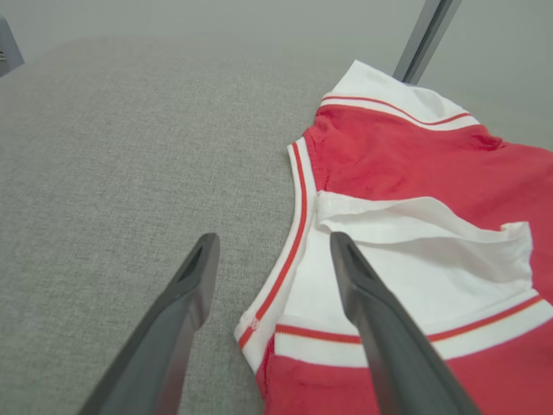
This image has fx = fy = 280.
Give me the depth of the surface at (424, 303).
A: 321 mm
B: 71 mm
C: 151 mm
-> C
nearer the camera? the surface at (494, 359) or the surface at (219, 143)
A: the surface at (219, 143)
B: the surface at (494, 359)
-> B
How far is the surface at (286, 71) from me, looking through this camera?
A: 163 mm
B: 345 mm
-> B
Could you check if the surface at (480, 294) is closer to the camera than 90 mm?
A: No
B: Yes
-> A
